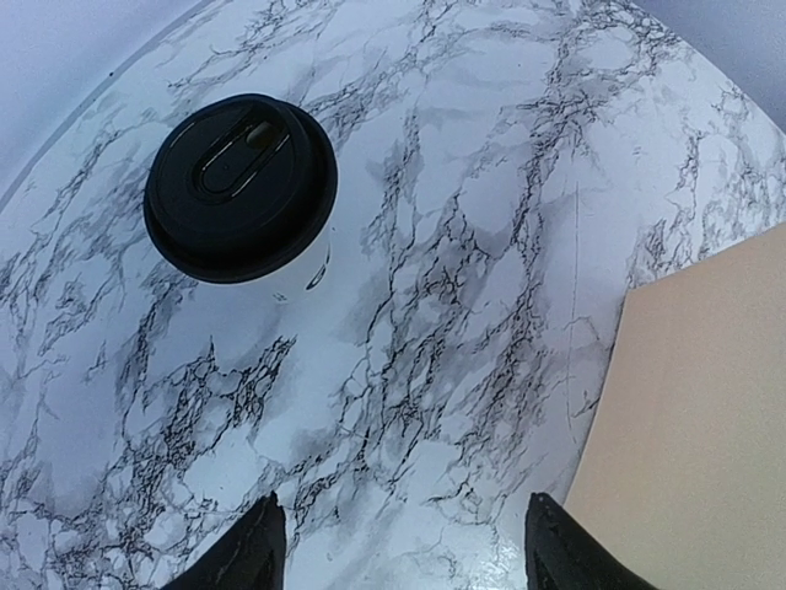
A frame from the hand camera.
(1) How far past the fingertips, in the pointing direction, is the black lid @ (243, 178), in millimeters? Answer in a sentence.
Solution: Along where the gripper points, the separation between its tips and the black lid @ (243, 178) is 95 millimeters.
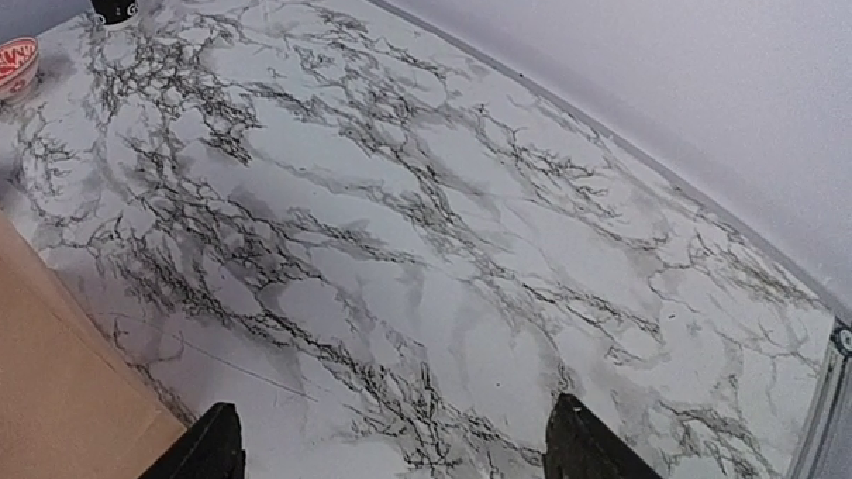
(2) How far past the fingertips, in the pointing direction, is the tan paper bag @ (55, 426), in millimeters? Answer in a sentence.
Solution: Along where the gripper points, the separation between its tips and the tan paper bag @ (55, 426) is 45 millimeters.
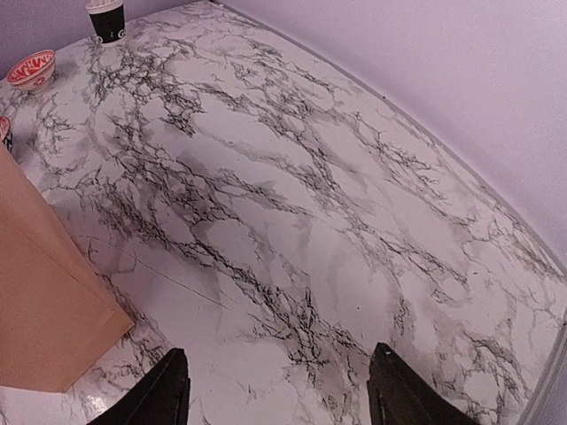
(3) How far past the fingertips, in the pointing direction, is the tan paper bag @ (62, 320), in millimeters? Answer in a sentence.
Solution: Along where the gripper points, the separation between its tips and the tan paper bag @ (62, 320) is 55 millimeters.
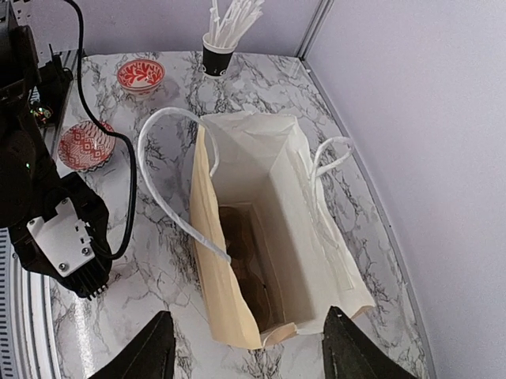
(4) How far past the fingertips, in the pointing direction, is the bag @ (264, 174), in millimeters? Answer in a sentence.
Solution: Along where the gripper points, the separation between its tips and the bag @ (264, 174) is 290 millimeters.
